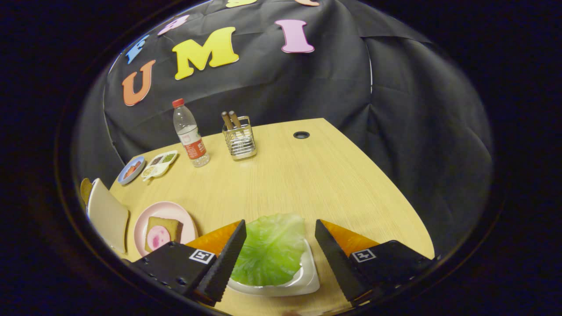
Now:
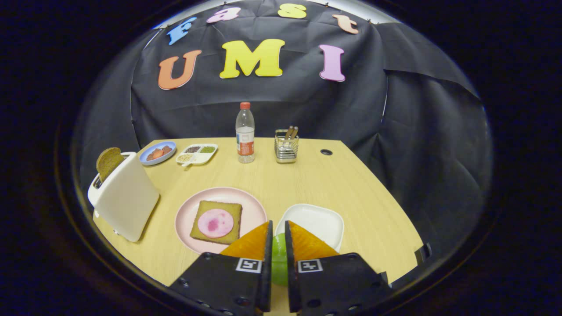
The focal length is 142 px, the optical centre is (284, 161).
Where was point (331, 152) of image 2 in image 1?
[307, 134]
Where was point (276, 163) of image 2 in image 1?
[232, 161]
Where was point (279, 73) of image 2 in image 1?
[235, 58]
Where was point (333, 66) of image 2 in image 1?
[296, 38]
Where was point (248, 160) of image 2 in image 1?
[202, 162]
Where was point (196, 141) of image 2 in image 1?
[161, 150]
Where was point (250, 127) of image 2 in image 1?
[191, 126]
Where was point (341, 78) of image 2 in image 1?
[309, 48]
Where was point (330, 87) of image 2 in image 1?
[299, 60]
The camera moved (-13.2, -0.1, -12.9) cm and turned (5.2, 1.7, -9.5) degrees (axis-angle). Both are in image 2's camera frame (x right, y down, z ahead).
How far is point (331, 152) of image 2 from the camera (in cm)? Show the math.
Match in image 1: (307, 134)
Lens distortion: small
With the camera's turn undone = (307, 134) rotated by (-5.2, -1.7, 9.5) degrees = (305, 151)
Shift in x = 305 − 331 = -26 px
Pixels from centre = 305 − 284 = 21 px
Depth = (focal length × move right − pixels from centre × move ahead) ÷ shift = (142 × (-13.2) − 21 × (-12.9)) ÷ (-26) = (-1874.4 − (-270.9)) ÷ (-26) = -1603.5 ÷ (-26) = 61.7 cm
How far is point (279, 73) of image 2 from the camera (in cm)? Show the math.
Match in image 1: (235, 58)
Lens distortion: too large to triangulate
Estimated depth ≈ 63.9 cm
